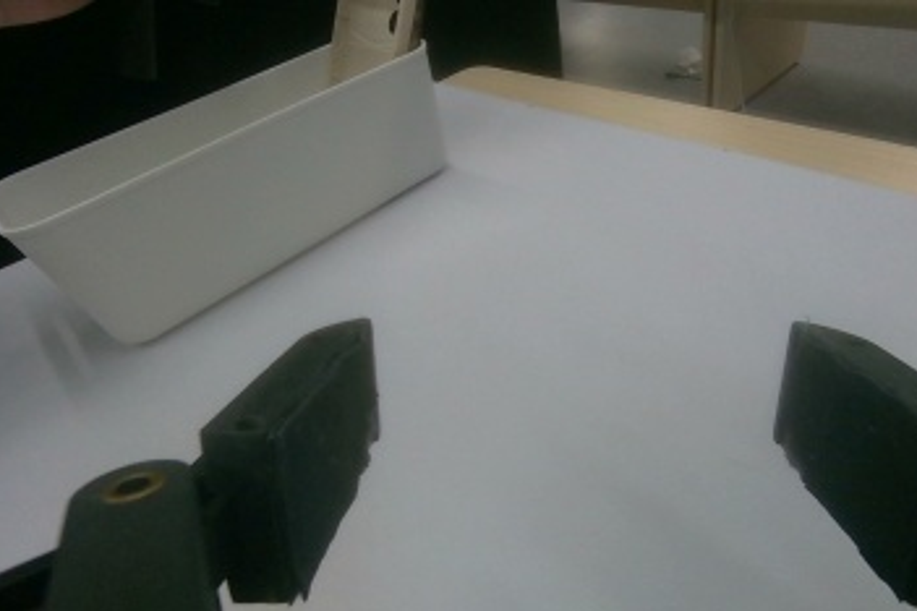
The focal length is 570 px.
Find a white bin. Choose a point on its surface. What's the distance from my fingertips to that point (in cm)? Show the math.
Where the fingertips would meet: at (571, 356), depth ≈ 11.2 cm
White bin: at (163, 215), depth ≈ 31.9 cm
Ahead = object depth - fingertip depth = 31.9 - 11.2 = 20.7 cm
Right of the fingertips ≈ -21.4 cm
Down from the fingertips ≈ -6.5 cm
Distance = sqrt(ahead^2 + right^2 + down^2) = sqrt(20.7^2 + (-21.4)^2 + (-6.5)^2) = 30.5 cm
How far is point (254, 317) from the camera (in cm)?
35.0
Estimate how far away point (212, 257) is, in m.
0.348
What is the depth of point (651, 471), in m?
0.232
